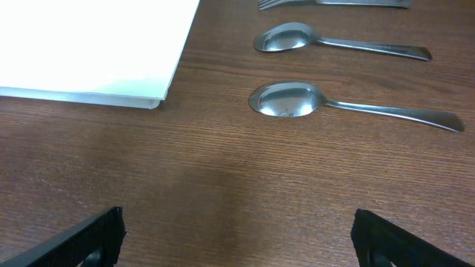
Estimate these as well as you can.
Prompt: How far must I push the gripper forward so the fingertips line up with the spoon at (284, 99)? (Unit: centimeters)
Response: 15.7 cm.

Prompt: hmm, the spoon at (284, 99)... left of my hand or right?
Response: Right.

